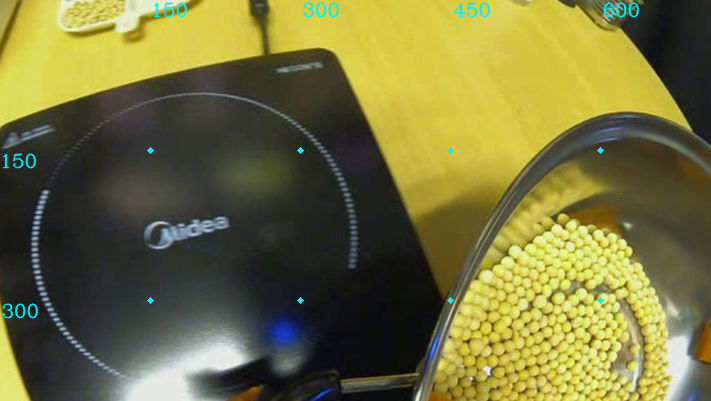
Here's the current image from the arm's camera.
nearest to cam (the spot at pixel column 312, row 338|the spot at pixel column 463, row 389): the spot at pixel column 463, row 389
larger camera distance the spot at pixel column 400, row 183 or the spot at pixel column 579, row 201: the spot at pixel column 400, row 183
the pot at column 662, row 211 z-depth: 18.5 cm
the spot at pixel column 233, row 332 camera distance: 19.8 cm
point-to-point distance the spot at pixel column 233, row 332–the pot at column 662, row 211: 26.4 cm
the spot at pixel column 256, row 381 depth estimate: 19.0 cm
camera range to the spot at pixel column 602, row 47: 51.9 cm
